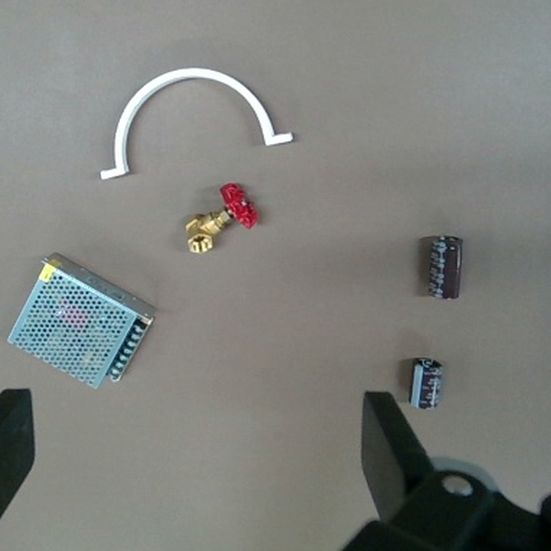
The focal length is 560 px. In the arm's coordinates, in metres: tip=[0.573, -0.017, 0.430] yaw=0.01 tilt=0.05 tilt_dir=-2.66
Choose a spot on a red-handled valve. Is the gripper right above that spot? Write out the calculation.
Red-handled valve: pixel (219, 221)
Spot straight below the gripper: (243, 223)
Offset right in the image ≈ -0.023 m
Offset up in the image ≈ 0.006 m
Image right, in the arm's axes = (cos(yaw), sin(yaw)) = (cos(0.01), sin(0.01)) = (1.000, 0.010)
Image up, in the arm's axes = (-sin(yaw), cos(yaw)) = (-0.010, 1.000)
Move = offset right × image right + offset up × image up = -0.023 × (1.000, 0.010) + 0.006 × (-0.010, 1.000) = (-0.023, 0.006) m
Goal = tip + move = (0.573, -0.017) + (-0.023, 0.006) = (0.550, -0.011) m
Distance to move = √((-0.023)² + 0.006²) = 0.024 m
Lined up (within 0.02 m)? 0.024 ≥ 0.02, so no
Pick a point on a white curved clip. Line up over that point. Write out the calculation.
White curved clip: pixel (189, 75)
Spot straight below the gripper: (243, 223)
Offset right in the image ≈ -0.050 m
Offset up in the image ≈ 0.154 m
Image right, in the arm's axes = (cos(yaw), sin(yaw)) = (cos(0.01), sin(0.01)) = (1.000, 0.010)
Image up, in the arm's axes = (-sin(yaw), cos(yaw)) = (-0.010, 1.000)
Move = offset right × image right + offset up × image up = -0.050 × (1.000, 0.010) + 0.154 × (-0.010, 1.000) = (-0.052, 0.153) m
Goal = tip + move = (0.573, -0.017) + (-0.052, 0.153) = (0.521, 0.136) m
Distance to move = √((-0.052)² + 0.153²) = 0.162 m
Lined up before the move (within 0.02 m)? 0.162 ≥ 0.02, so no
